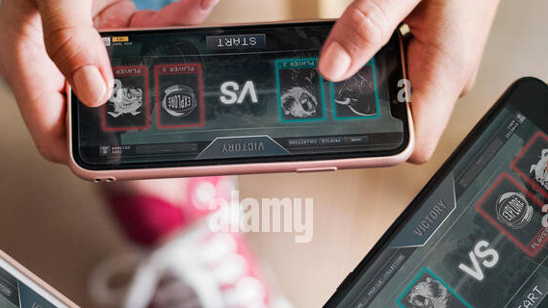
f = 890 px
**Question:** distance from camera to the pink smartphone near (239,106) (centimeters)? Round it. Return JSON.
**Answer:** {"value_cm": 38}

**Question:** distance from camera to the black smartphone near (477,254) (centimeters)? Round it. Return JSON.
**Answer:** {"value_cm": 37}

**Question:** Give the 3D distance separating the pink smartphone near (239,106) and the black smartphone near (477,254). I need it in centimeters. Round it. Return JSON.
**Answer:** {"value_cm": 12}

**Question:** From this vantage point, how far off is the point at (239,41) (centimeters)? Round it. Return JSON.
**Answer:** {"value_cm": 39}

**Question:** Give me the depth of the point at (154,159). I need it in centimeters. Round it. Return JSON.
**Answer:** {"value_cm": 38}

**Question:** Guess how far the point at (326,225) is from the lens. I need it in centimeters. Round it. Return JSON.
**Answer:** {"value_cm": 47}

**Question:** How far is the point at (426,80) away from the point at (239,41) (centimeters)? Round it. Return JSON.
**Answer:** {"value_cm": 8}

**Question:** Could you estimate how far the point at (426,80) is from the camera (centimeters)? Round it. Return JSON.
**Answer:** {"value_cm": 38}

